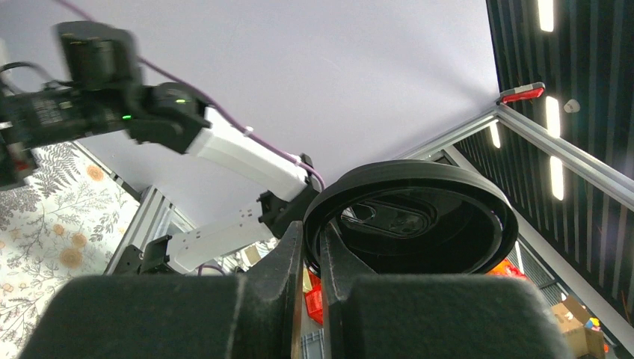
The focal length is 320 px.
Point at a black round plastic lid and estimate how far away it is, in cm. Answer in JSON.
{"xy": [421, 216], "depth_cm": 14.2}
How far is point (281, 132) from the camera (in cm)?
83.0
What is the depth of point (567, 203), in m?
3.291
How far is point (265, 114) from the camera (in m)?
0.799
